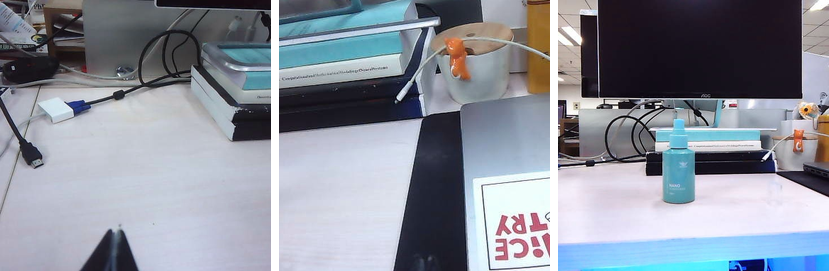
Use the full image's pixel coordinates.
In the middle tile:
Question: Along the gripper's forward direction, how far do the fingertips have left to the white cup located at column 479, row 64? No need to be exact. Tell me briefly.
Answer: Around 308 mm to go.

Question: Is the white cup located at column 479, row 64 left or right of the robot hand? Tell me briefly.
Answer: The answer is right.

